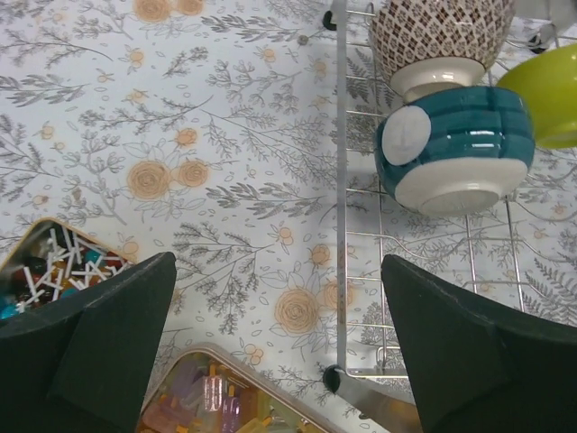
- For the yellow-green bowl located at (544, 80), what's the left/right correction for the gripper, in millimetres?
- Right: 213 millimetres
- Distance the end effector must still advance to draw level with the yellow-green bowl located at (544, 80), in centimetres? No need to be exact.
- 19 centimetres
